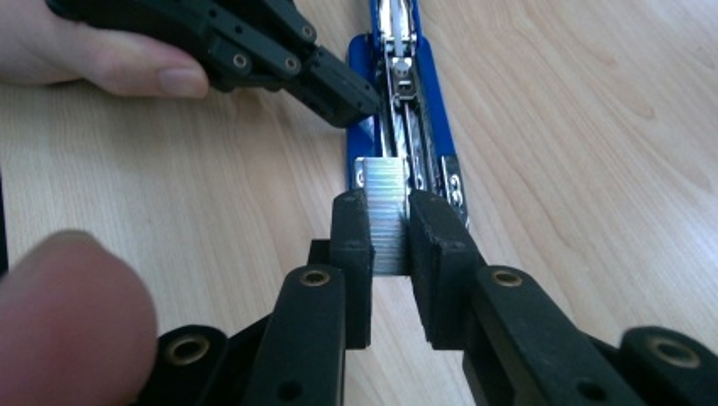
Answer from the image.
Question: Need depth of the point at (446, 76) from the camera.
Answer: about 220mm

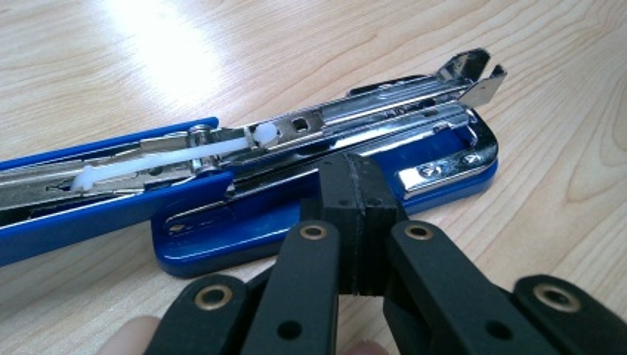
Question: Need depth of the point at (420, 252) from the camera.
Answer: about 62mm

